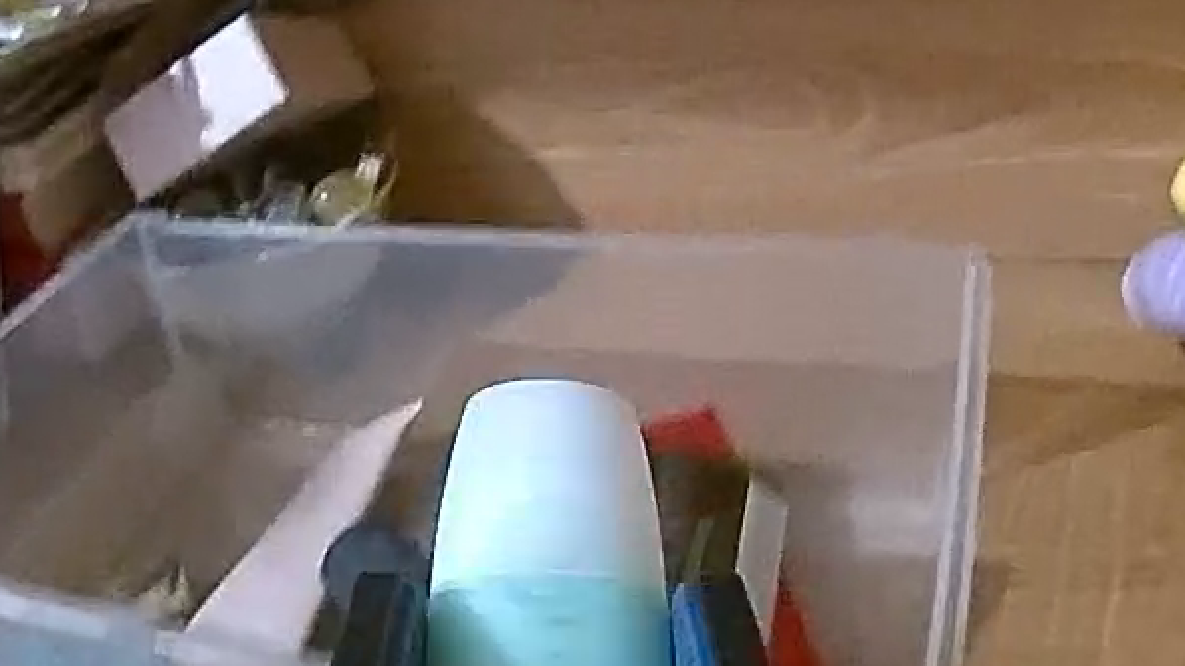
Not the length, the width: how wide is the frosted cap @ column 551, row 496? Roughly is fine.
2 cm

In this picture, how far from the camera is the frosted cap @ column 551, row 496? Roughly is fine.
13 cm

